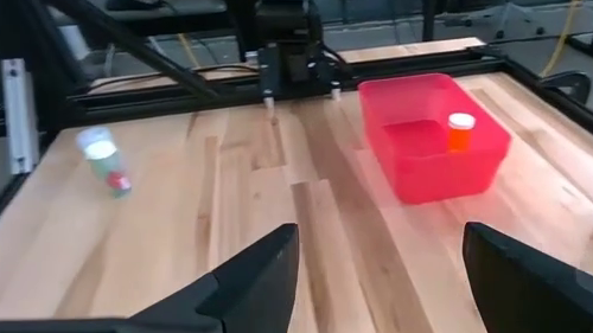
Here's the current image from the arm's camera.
How far away does the white cap seen at (463, 120) sit from the point where this was shot?
A) 76 mm
B) 136 mm
C) 428 mm
D) 241 mm
C

Before I go further, how long is the bottle seen at (96, 143)?
A) 130 mm
B) 81 mm
B

Find the depth of the bottle seen at (96, 143).
A) 664 mm
B) 410 mm
B

